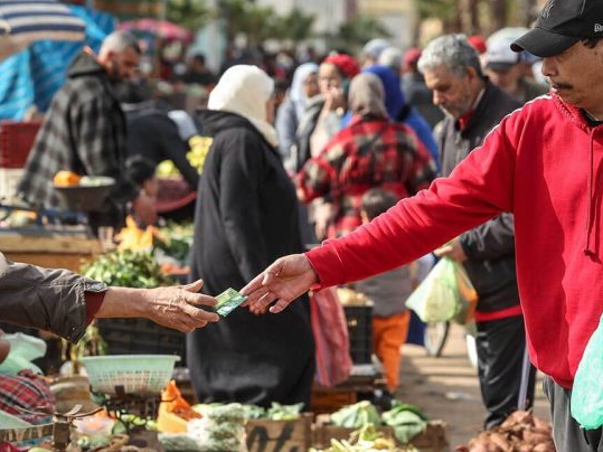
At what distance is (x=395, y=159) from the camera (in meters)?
13.5

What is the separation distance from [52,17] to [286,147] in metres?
6.75

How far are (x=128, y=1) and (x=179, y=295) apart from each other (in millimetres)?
31942

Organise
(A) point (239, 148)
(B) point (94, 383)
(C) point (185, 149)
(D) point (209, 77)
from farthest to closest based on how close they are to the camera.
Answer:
1. (D) point (209, 77)
2. (C) point (185, 149)
3. (A) point (239, 148)
4. (B) point (94, 383)

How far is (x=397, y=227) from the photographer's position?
6.71 m

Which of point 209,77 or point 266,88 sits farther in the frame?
point 209,77

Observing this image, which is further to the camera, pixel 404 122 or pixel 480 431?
pixel 404 122

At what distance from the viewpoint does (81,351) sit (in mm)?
11672

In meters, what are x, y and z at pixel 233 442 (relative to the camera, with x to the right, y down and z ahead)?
(-0.31, 0.97, 9.77)

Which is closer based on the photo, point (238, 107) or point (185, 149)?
point (238, 107)

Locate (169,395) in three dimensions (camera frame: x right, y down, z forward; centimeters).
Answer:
(-62, 80, 1028)

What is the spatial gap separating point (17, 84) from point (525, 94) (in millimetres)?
11933

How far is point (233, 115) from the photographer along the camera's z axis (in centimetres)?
1103

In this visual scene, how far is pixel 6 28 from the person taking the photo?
13642mm

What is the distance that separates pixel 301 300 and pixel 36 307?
16.8ft

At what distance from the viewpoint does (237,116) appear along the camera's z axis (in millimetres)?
11016

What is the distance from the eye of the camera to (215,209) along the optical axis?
11.0m

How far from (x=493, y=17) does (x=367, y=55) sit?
3326 cm

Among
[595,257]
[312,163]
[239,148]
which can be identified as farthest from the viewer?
[312,163]

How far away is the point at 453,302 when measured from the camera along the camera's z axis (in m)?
10.4

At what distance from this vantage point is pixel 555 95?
6516 millimetres

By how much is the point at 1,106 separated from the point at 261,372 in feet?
53.4

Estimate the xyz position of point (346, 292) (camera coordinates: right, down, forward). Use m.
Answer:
(0.27, 0.40, 13.14)
